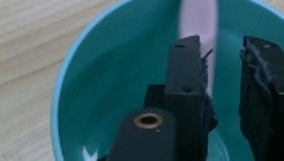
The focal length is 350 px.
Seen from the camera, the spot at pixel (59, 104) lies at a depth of 10 centimetres.
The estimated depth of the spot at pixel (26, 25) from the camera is 22 centimetres.
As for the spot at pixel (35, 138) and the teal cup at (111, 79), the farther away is the spot at pixel (35, 138).
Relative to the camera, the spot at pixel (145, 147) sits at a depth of 7 centimetres.
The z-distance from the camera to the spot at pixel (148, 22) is 11 centimetres.
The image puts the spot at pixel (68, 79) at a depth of 10 centimetres.
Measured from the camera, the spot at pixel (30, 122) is 19 centimetres away.
